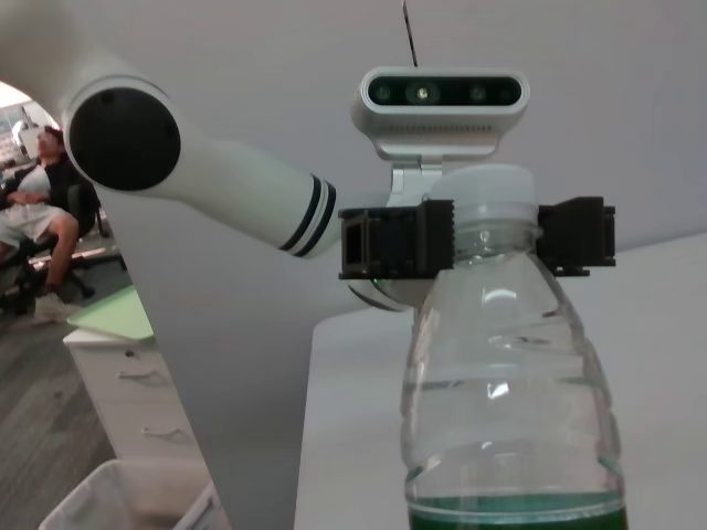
The scene depth at the spot at (655, 118) is 791 mm.
Seen from the camera, the spot at (152, 166) lies at a depth of 384 mm.
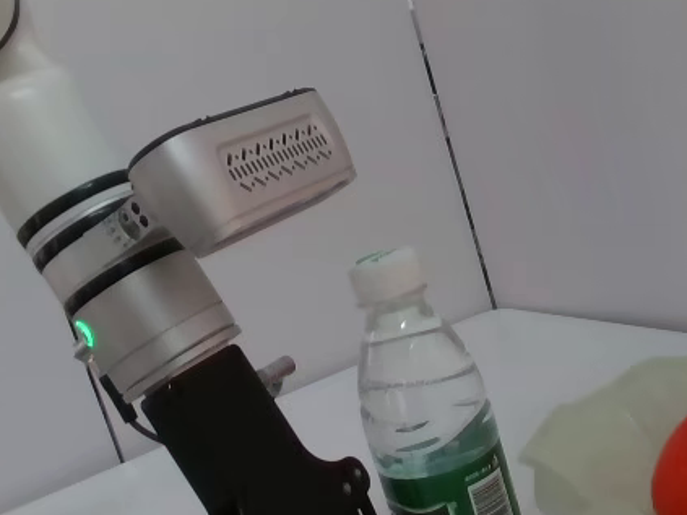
The scene depth at the spot at (244, 397) is 393 mm.
Seen from the camera, the spot at (215, 324) lies at a depth of 397 mm.
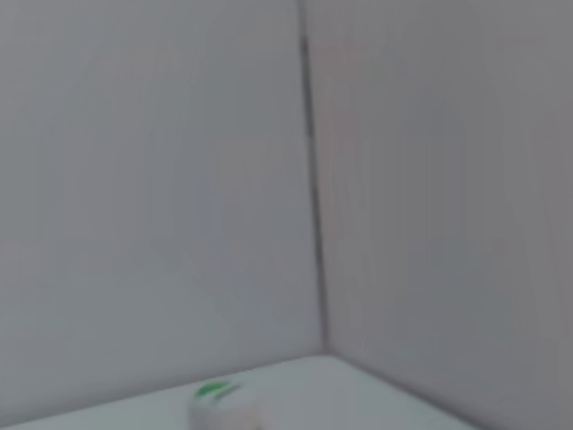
The scene depth at the spot at (353, 363) is 980 mm.
Seen from the camera, the spot at (81, 215) lies at a depth of 884 mm.
